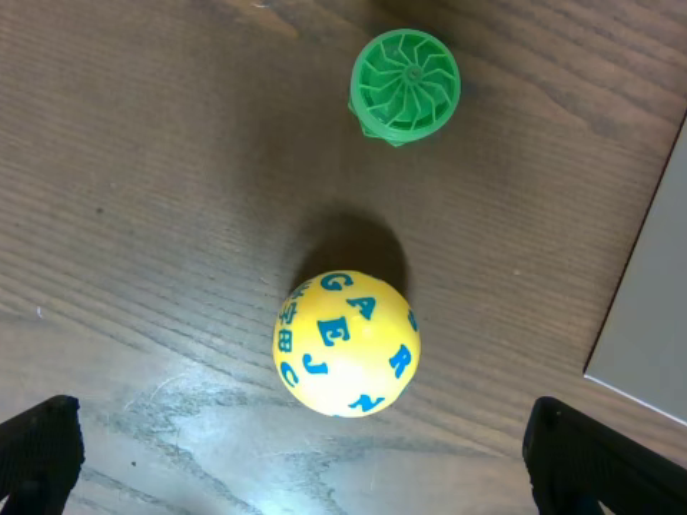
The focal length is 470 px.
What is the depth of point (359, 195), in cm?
24.4
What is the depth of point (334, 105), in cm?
24.1
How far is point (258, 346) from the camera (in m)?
0.25
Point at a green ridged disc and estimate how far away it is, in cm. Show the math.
Location: (404, 86)
Edges: (349, 87), (460, 87)
Span in pixels = 460 - 349 = 111 px
True span ≈ 5.2 cm
Distance = focal length · true span / span in pixels = 470 · 5.2 / 111 = 22.0 cm
